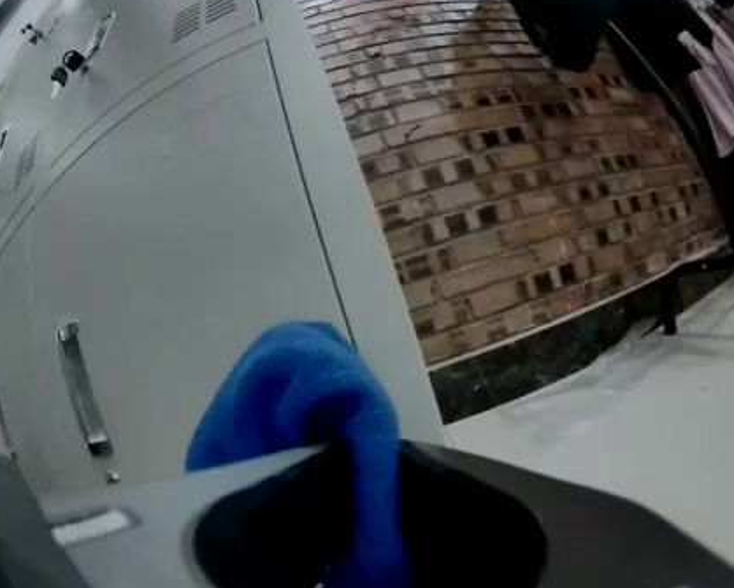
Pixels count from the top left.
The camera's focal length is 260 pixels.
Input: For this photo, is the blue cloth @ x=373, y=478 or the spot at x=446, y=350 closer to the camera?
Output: the blue cloth @ x=373, y=478
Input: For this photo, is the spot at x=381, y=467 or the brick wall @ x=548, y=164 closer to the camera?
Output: the spot at x=381, y=467
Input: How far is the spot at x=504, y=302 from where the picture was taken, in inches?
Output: 22 inches
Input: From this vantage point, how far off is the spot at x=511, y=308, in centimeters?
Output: 55 centimeters
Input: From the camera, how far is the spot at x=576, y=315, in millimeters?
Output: 526 millimeters
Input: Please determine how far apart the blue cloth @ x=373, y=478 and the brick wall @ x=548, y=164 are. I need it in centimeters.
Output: 78 centimeters
